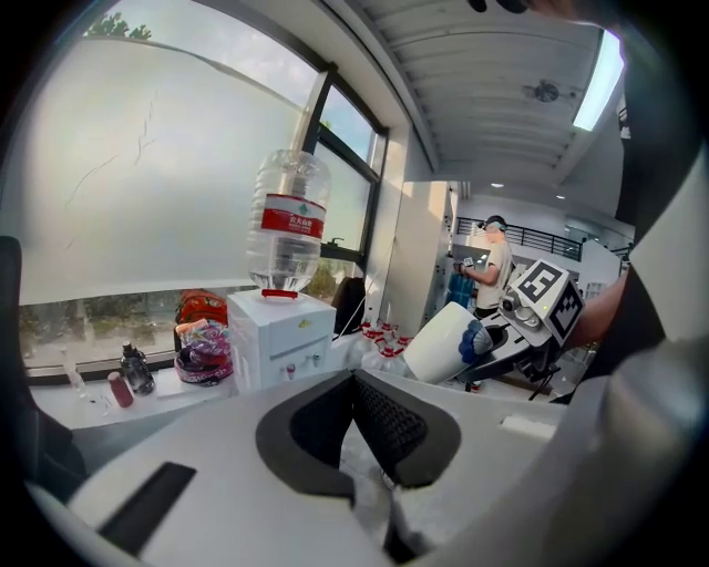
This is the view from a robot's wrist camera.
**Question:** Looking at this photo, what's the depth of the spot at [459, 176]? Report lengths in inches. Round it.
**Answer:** 84

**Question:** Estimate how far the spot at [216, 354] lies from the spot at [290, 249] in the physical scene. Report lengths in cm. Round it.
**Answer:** 58

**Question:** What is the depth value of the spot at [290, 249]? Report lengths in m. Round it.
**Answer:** 0.46

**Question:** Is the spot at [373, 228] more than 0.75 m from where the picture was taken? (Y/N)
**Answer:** Y

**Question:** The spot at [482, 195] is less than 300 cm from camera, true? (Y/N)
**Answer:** N

